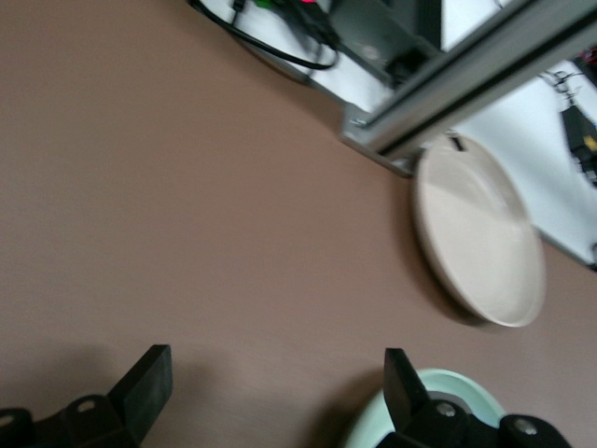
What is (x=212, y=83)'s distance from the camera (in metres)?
0.262

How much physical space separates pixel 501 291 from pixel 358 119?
0.763ft

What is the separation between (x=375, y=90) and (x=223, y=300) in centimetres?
27.9

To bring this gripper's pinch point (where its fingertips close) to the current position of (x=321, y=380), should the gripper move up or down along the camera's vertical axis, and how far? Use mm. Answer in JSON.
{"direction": "down", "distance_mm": 38}

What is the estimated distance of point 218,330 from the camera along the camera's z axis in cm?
20.9

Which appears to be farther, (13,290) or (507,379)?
(507,379)

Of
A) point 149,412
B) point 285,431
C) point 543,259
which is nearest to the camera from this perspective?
point 149,412

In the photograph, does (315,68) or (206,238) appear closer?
(206,238)

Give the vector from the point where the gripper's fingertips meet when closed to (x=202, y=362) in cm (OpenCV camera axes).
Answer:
(-4.4, 1.2, 3.4)

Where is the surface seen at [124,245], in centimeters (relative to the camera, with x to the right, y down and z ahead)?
(-9.6, 1.0, 19.5)

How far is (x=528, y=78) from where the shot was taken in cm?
23.4

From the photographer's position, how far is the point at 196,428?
0.187 m

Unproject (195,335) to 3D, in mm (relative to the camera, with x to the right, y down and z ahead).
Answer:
(-59, 60, 201)

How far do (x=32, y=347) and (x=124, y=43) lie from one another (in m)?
0.187

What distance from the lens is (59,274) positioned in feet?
0.570

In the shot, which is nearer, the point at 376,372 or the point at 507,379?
the point at 376,372

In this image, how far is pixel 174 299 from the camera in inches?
7.90

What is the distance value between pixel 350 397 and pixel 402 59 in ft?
1.062

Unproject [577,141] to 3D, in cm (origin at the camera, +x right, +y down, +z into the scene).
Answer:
(48.0, -15.0, 62.2)

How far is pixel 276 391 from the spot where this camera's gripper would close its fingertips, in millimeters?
64

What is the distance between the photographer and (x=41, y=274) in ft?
0.557

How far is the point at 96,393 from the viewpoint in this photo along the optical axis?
16.8cm

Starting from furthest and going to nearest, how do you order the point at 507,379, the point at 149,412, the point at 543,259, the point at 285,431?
the point at 543,259, the point at 507,379, the point at 285,431, the point at 149,412

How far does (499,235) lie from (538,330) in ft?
0.406

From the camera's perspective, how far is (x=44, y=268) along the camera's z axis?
17.1 centimetres

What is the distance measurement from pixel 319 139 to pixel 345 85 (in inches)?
3.24

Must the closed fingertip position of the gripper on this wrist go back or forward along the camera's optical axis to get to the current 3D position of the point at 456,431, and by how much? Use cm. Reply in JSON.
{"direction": "back", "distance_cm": 6.9}
